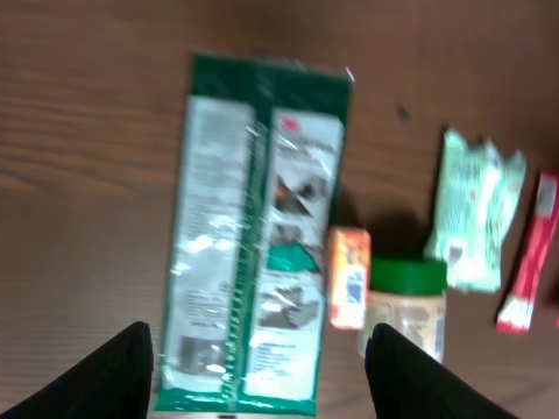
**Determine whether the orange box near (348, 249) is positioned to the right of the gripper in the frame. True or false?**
true

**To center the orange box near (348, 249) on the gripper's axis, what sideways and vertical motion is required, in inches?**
The sideways and vertical offset from the gripper's axis to the orange box near (348, 249) is 2.7 inches to the right and 3.1 inches down.

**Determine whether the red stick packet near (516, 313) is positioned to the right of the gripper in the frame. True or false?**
true

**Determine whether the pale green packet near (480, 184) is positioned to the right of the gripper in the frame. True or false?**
true

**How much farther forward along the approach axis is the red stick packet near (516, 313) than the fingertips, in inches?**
8.1 inches.

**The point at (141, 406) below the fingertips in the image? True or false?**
True.

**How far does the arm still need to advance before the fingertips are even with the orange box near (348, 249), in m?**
0.172 metres or so.

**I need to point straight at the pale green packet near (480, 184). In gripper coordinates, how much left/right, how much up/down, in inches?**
The gripper should go 7.6 inches to the right and 2.0 inches down.

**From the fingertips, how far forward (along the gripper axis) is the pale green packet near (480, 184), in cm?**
Estimated 23.2 centimetres.

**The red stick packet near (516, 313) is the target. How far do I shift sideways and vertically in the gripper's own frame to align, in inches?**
The alignment correction needed for the red stick packet near (516, 313) in the gripper's frame is 9.7 inches to the right and 6.8 inches down.

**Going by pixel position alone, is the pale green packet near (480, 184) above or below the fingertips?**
The pale green packet near (480, 184) appears above the fingertips in the image.

